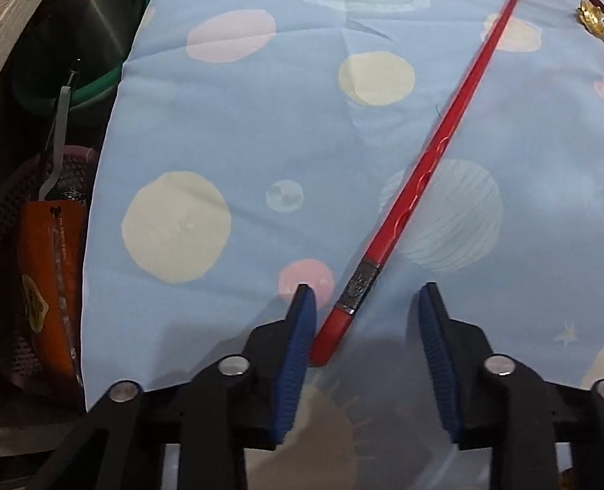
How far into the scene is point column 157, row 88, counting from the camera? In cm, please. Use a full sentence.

From where the picture was taken, point column 157, row 88 is about 17.1 cm away.

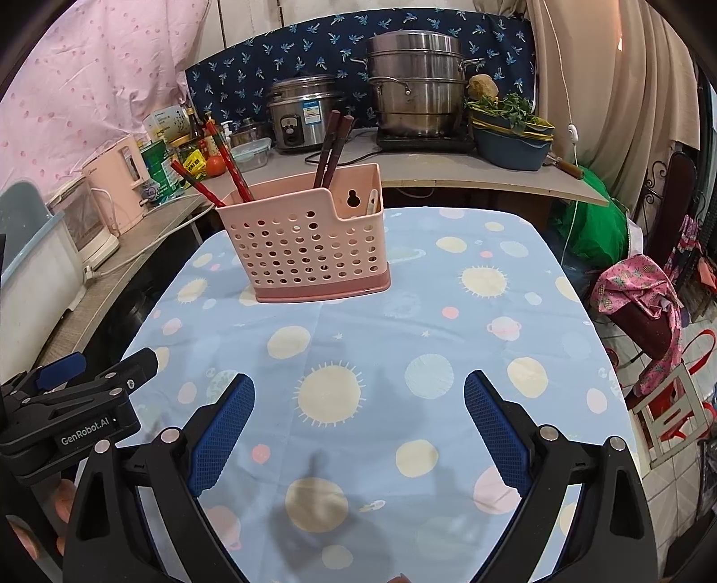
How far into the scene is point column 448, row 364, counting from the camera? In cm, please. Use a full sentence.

From where the picture was taken, point column 448, row 364 is about 26.2 cm away.

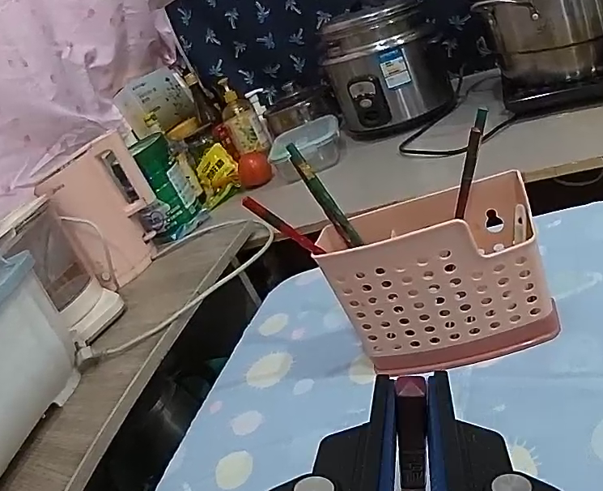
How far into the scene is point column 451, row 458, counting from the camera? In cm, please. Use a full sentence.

From where the picture was taken, point column 451, row 458 is about 7.7 cm away.

